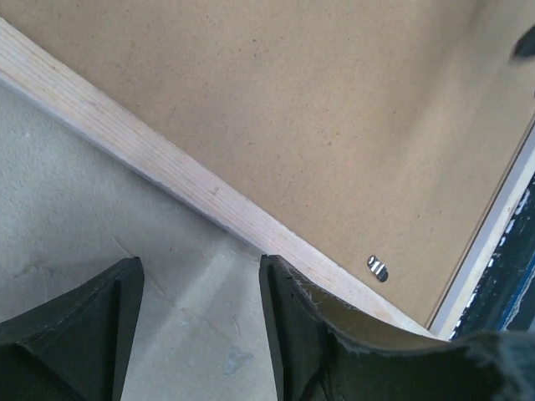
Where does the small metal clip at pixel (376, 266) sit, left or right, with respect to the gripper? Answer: right
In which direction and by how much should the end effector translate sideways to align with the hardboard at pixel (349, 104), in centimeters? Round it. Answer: 7 centimeters to the right
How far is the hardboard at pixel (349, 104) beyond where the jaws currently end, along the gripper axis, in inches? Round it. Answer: roughly 3 inches
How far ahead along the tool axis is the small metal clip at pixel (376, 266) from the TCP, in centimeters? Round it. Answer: roughly 4 centimeters
